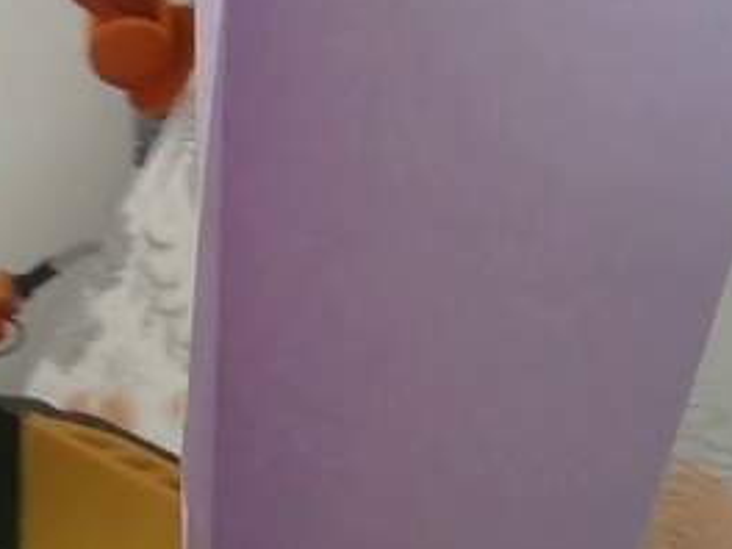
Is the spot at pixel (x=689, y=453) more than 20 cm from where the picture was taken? Yes
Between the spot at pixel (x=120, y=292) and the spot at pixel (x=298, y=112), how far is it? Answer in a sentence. A string stretched from the spot at pixel (x=298, y=112) to the spot at pixel (x=120, y=292) would measure 45.5 cm.
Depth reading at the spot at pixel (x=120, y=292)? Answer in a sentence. By my estimate, the spot at pixel (x=120, y=292) is 53.6 cm from the camera.
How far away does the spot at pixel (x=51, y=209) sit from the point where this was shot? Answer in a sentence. From where the picture was taken, the spot at pixel (x=51, y=209) is about 62.9 cm away.
